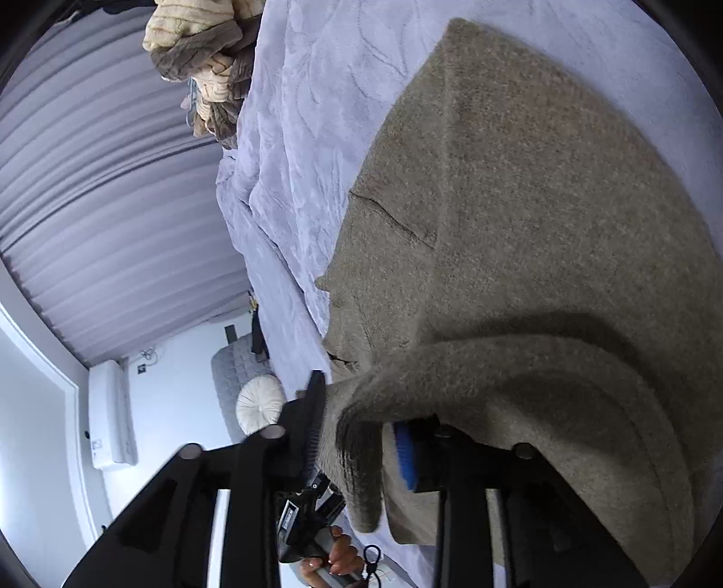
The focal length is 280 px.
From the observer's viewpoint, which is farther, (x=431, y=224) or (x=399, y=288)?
(x=399, y=288)

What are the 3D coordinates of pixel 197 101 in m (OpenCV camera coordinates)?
(-0.460, -0.614, 0.550)

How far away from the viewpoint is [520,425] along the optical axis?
0.084 m

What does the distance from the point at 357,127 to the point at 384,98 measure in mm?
25

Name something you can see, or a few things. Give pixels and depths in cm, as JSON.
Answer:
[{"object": "round white cushion", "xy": [257, 407], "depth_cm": 144.0}]

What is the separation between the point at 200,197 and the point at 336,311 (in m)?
1.603

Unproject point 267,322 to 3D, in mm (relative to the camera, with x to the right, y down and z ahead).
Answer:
(-345, 47, 1073)

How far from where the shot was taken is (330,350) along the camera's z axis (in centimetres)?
30.7

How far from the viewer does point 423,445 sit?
8.0cm

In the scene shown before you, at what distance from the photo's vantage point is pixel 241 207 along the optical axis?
0.586 m

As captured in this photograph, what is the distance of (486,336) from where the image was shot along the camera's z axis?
0.328 ft

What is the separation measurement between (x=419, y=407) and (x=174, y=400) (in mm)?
2276

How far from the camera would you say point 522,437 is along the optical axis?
3.33 inches

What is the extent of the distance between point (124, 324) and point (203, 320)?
28.89 inches

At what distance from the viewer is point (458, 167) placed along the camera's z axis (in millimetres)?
75

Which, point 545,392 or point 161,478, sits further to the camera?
point 545,392

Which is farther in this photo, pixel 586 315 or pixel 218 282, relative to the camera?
pixel 218 282

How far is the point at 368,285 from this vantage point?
0.539 feet
